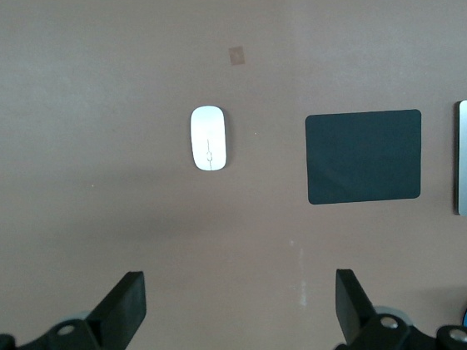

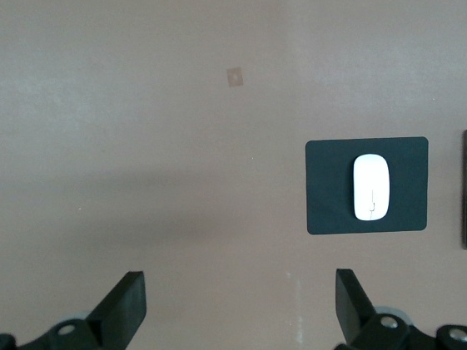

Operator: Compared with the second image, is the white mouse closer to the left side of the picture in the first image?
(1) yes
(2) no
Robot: 1
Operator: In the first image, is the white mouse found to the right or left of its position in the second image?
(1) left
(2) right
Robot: 1
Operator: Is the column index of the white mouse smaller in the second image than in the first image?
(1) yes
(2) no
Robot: 2
